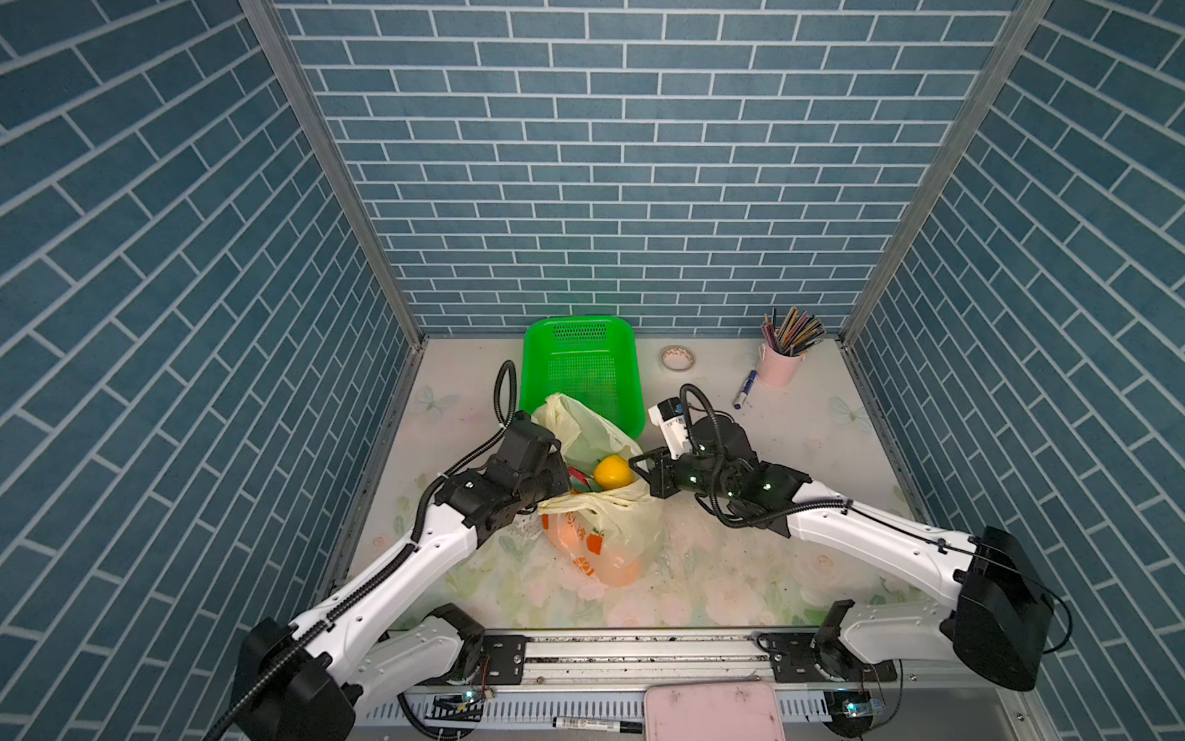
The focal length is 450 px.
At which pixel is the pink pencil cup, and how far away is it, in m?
(776, 371), 1.099 m
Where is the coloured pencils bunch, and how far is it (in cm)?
(797, 331), 106.3 cm
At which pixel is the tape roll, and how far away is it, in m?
(677, 359), 1.181 m
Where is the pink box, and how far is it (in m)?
(665, 704), 0.692 m
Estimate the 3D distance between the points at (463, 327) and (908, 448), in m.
1.15
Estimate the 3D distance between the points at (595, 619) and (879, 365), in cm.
90.7
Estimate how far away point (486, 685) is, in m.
0.72
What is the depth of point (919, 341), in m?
1.00
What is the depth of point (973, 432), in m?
0.84
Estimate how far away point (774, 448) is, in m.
1.02
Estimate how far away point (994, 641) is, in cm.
41.6
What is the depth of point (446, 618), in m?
0.66
